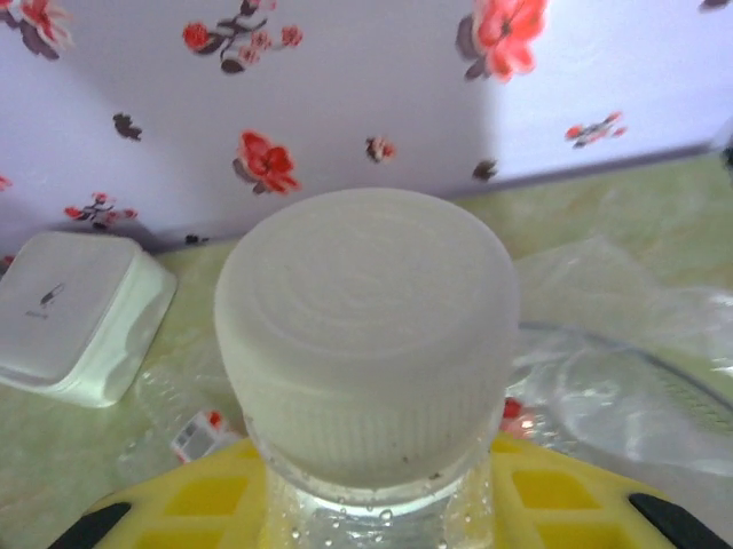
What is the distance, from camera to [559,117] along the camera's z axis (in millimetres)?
528

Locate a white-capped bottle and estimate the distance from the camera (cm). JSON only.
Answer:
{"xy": [367, 332], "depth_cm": 6.0}

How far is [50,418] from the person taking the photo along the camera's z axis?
64.3cm

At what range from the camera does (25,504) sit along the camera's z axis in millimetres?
586

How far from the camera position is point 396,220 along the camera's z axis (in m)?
0.07

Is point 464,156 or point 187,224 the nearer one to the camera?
point 464,156

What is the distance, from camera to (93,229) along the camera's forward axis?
73.5 centimetres

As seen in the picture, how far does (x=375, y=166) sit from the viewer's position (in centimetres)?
60.3

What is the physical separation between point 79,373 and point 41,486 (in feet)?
0.58

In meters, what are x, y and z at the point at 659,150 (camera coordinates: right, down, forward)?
(0.372, -0.161, 0.567)

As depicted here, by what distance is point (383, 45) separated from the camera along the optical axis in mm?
457

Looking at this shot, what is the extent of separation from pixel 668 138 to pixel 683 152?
31 millimetres

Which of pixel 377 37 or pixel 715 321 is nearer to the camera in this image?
pixel 715 321

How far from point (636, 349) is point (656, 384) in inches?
0.66

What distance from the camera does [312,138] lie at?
565 mm

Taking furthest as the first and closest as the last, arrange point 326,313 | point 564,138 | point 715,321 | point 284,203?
point 284,203 → point 564,138 → point 715,321 → point 326,313

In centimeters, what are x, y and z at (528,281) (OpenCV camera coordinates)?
(19.1, 0.8, 53.5)

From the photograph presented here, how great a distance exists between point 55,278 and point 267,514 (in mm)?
740
